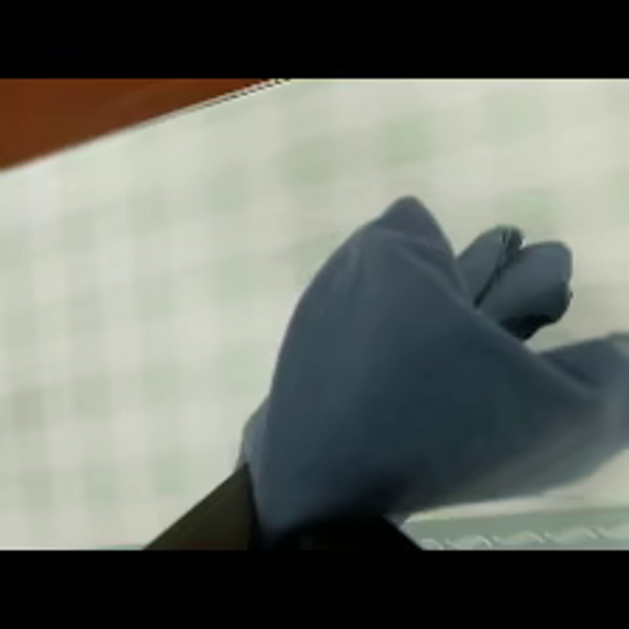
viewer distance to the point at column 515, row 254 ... 477 millimeters.
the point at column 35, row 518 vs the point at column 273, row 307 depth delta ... 89 millimeters.
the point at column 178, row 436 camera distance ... 582 millimeters.
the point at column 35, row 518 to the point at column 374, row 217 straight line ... 436 millimeters.
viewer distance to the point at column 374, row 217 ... 516 millimeters.
